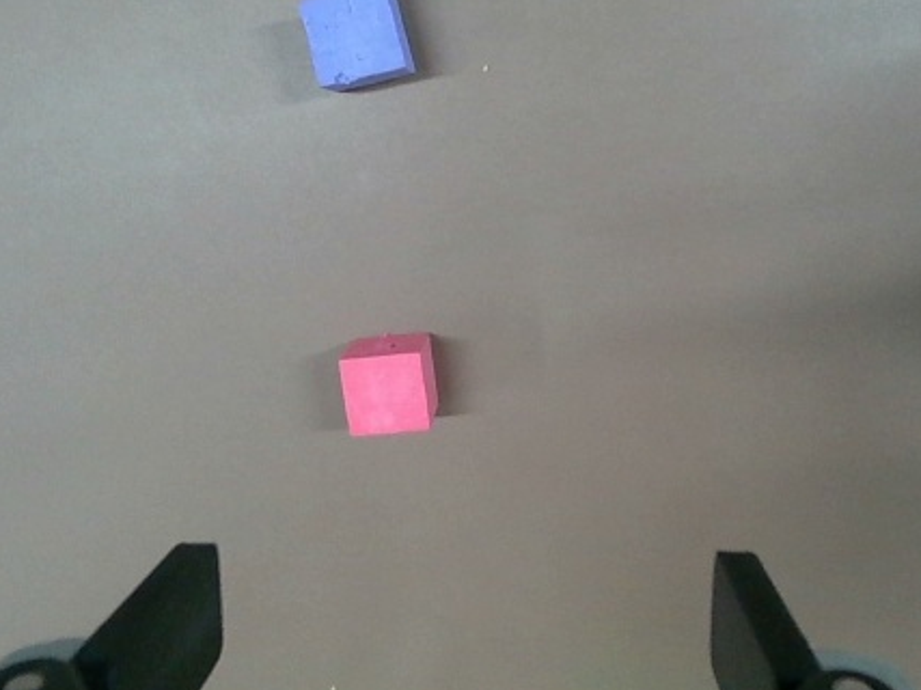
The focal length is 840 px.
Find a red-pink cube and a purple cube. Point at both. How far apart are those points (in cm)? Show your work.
Red-pink cube: pixel (389, 389), depth ≈ 60.8 cm
Purple cube: pixel (359, 35), depth ≈ 56.5 cm
Difference in the image plane ≈ 24.5 cm
Depth difference = 60.8 - 56.5 = 4.3 cm
Straight-line distance = sqrt(difference in the image plane^2 + depth difference^2) = sqrt(24.5^2 + 4.3^2) = 24.9 cm
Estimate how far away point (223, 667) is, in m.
0.714
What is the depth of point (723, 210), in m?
0.644
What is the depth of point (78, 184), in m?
0.641
